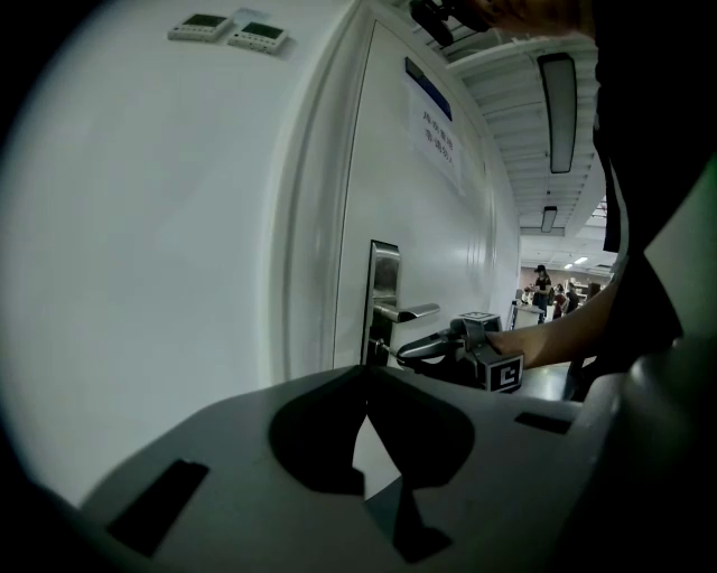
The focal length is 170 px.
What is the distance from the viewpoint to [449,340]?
0.825 ft

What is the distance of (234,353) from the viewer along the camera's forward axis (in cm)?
17.8

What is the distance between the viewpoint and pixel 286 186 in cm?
17.3

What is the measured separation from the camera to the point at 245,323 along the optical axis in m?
0.184

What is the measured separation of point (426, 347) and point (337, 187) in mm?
290

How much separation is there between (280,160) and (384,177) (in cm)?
20.6

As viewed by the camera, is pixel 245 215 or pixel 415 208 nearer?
pixel 245 215

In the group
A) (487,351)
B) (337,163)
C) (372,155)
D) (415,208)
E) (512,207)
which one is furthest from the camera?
(512,207)

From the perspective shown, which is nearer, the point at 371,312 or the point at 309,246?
the point at 309,246

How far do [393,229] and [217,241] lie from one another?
0.294 m

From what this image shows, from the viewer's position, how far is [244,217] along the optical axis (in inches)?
6.69

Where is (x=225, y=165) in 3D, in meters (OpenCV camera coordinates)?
(-0.163, -0.144, 0.145)

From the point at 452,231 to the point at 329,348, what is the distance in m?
0.499

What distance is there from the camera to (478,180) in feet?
2.243

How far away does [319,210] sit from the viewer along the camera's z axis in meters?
0.217

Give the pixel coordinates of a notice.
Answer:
[435, 131]

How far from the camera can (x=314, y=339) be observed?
237 millimetres

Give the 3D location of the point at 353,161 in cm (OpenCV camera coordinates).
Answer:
(-1.3, -21.2, 25.5)
